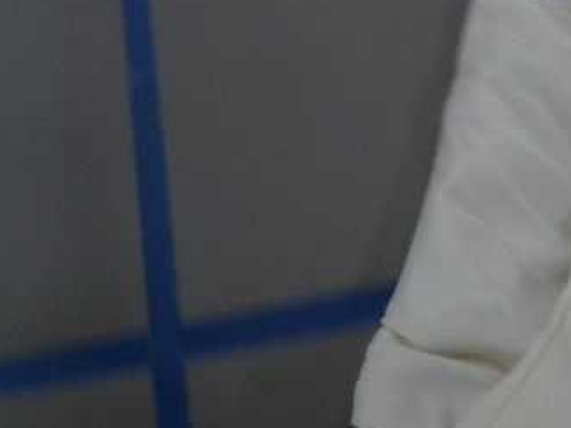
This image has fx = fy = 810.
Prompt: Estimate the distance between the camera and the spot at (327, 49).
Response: Roughly 261 millimeters from the viewpoint.

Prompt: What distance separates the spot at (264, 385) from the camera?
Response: It's about 235 millimeters away.

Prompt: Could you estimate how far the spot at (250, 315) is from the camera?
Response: I'd say 242 millimeters.

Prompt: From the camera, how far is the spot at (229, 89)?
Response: I'd say 265 millimeters.

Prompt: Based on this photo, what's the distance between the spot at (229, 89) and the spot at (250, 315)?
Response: It's about 74 millimeters.

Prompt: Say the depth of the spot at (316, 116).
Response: About 255 millimeters from the camera.

